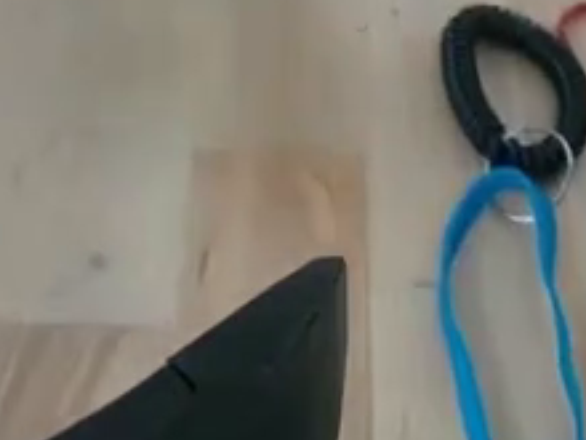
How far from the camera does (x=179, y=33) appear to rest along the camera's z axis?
24.6cm

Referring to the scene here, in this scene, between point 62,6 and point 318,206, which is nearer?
point 318,206

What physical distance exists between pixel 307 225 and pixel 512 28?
0.279 ft

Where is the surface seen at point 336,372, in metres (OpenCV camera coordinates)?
(0.005, 0.016, 0.096)

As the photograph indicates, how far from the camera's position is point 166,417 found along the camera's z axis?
6.8cm

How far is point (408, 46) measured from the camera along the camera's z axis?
242 millimetres

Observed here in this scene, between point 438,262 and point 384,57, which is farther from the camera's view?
point 384,57

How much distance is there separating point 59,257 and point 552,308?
114 millimetres

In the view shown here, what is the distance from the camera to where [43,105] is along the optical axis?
23.3cm

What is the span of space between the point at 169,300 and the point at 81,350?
2.1cm

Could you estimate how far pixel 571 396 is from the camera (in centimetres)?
18.6

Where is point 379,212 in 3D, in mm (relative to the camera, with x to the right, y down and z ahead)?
(22, -2, 213)

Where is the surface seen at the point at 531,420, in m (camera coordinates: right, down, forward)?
(0.051, 0.043, 0.184)

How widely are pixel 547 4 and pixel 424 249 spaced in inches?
3.80

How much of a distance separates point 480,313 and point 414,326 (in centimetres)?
1.6

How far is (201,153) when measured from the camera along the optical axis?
0.734 feet

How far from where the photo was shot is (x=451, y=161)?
0.723 feet

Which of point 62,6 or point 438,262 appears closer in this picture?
point 438,262

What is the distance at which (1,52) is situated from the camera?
0.243 meters

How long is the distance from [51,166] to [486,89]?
115 millimetres

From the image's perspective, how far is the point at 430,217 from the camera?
21.2 cm
